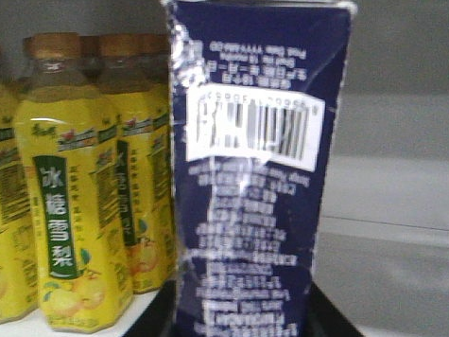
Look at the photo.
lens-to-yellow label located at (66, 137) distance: 0.31 m
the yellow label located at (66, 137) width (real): 0.06 m
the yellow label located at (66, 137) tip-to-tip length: 0.17 m
